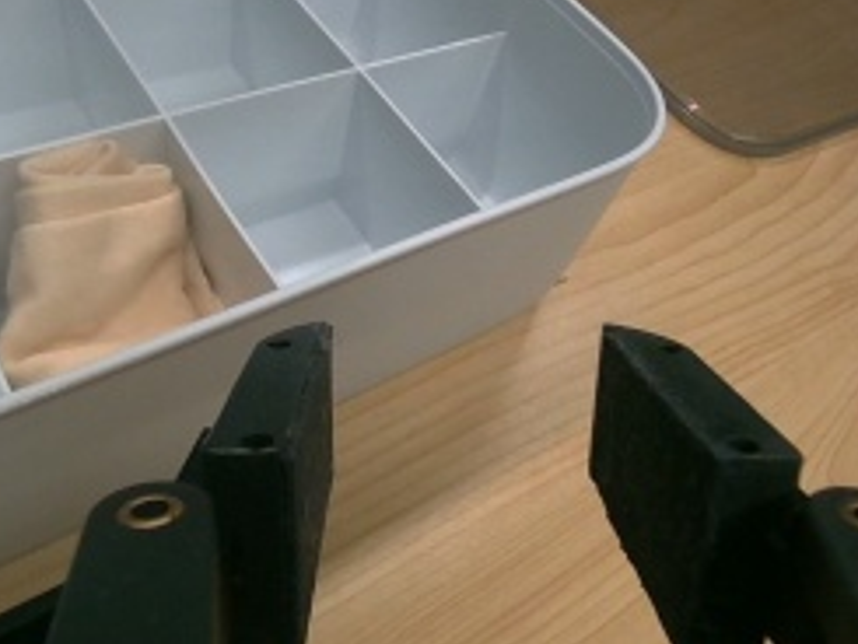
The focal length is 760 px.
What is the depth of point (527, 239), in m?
0.20
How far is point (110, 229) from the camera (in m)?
0.18
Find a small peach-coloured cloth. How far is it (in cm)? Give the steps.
Location: (96, 253)
Edges: (7, 279), (188, 215)
Size in pixels = sqrt((188 - 7)^2 + (279 - 215)^2) = 192 px
Actual size: about 4.7 cm
Depth = focal length * actual size / size in pixels = 760 * 4.7 / 192 = 18.6 cm
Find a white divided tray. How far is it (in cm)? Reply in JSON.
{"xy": [562, 187], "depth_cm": 18.0}
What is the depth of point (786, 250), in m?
0.31
